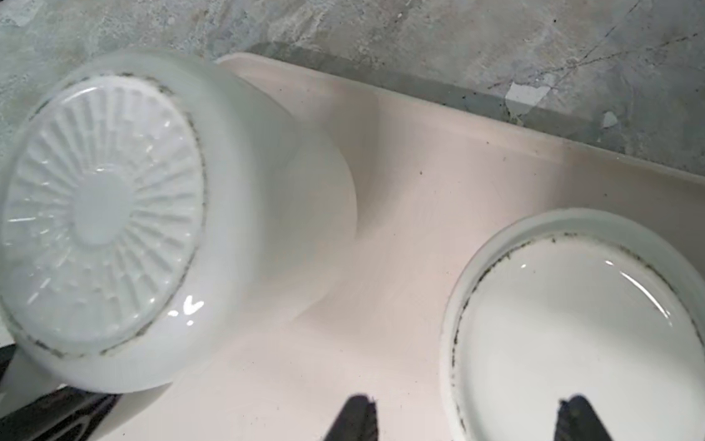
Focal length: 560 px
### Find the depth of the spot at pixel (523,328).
15.9cm.

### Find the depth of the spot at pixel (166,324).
16.5cm.

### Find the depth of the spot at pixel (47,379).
18.7cm.

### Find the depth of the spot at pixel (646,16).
21.6cm.

